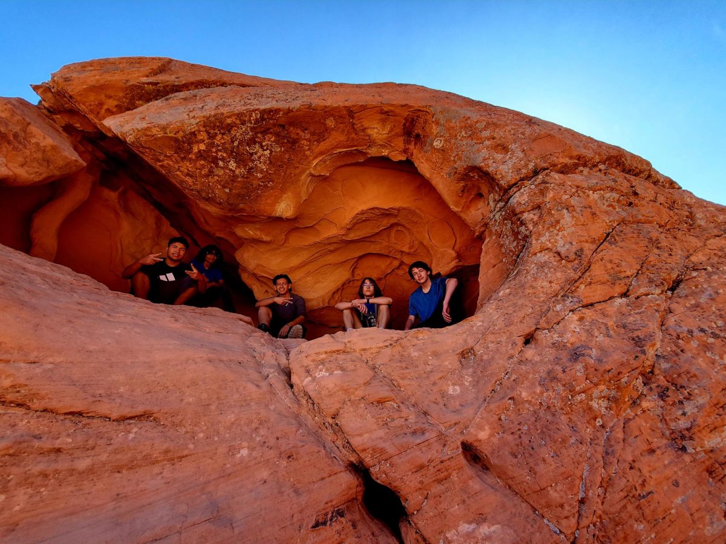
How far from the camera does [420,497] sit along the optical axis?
6.98 ft

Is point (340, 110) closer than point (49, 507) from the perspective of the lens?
No

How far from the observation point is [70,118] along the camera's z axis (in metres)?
5.22

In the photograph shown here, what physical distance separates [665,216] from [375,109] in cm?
322

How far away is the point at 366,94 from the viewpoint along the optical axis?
14.9 feet

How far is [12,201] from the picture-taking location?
15.2 ft

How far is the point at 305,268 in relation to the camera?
6074 millimetres

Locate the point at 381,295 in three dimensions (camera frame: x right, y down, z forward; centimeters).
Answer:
(31, 39, 598)

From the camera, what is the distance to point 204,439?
214 centimetres

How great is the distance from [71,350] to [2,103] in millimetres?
3697

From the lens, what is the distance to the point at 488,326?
10.0 ft

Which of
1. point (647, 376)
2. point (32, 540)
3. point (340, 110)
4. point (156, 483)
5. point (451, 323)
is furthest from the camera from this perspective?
point (451, 323)

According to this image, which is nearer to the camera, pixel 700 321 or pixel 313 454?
pixel 313 454

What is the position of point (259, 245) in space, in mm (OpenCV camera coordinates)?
(-1656, -430, 5754)

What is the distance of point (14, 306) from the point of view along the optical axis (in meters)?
2.31

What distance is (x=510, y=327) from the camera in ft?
9.70

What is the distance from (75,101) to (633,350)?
697cm

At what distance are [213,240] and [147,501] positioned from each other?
17.3 ft

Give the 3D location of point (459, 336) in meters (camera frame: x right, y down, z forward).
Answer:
(0.82, 0.55, 3.05)

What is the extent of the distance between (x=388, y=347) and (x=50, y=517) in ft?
7.12

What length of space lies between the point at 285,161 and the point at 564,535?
4376 millimetres

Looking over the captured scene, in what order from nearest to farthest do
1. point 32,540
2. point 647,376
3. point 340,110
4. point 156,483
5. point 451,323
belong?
point 32,540, point 156,483, point 647,376, point 340,110, point 451,323
